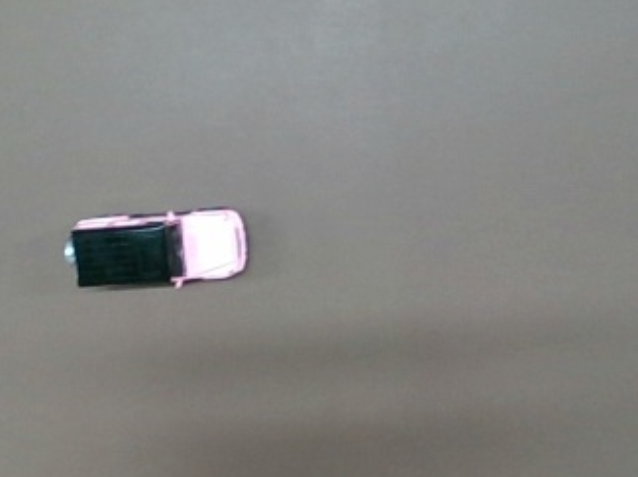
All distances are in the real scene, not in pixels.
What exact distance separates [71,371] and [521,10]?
0.44m

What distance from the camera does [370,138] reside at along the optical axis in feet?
1.91

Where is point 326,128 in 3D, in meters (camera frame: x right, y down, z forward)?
(0.005, -0.081, 0.581)

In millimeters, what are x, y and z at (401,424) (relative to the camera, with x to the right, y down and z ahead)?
(66, 151, 607)

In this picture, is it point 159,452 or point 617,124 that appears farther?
point 159,452

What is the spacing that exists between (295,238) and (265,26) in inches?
6.19

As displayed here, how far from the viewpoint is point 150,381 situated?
607 millimetres

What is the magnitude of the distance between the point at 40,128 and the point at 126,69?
81 millimetres

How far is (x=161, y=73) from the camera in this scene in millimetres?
579

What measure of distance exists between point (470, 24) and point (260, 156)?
179 millimetres

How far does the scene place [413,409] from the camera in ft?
1.99

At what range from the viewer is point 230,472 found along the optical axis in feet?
2.02

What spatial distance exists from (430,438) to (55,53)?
1.369 ft

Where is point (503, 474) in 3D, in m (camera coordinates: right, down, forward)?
(0.150, 0.192, 0.610)

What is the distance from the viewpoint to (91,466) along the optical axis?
2.022 feet

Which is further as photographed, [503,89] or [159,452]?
[159,452]

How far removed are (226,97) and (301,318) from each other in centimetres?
17.8

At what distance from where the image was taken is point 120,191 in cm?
59.0

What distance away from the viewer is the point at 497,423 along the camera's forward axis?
60.5 centimetres

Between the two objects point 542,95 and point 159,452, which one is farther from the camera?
point 159,452

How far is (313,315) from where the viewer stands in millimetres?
598
